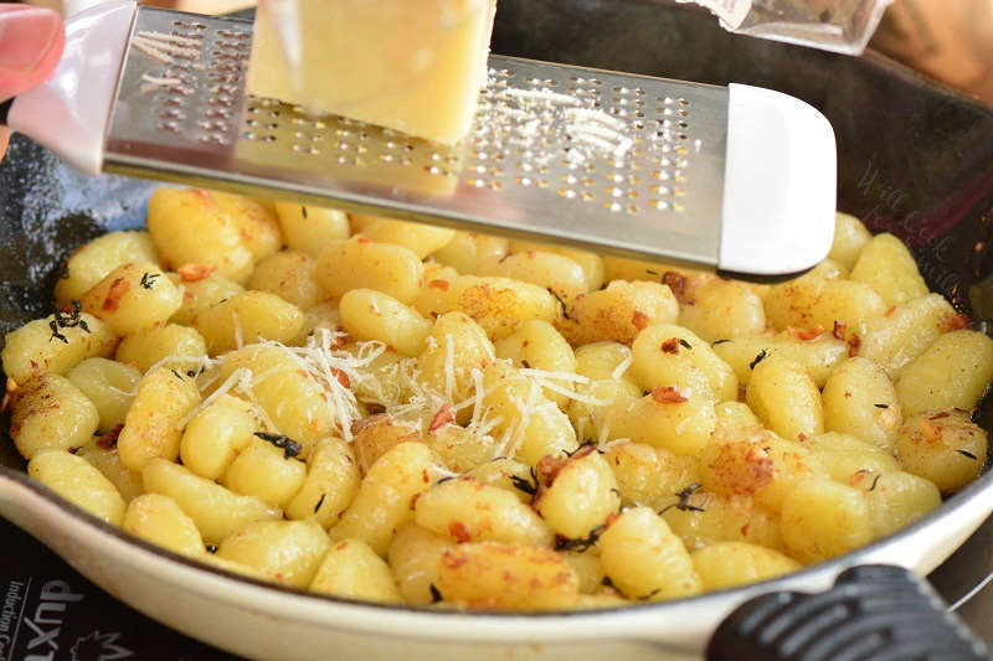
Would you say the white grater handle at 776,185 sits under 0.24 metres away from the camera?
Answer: no
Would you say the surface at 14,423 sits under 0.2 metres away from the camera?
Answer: no
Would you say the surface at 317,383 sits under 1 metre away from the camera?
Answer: yes
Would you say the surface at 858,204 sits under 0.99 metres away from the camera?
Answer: yes
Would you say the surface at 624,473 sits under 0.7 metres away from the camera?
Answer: yes
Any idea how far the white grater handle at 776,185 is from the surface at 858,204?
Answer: around 200 millimetres
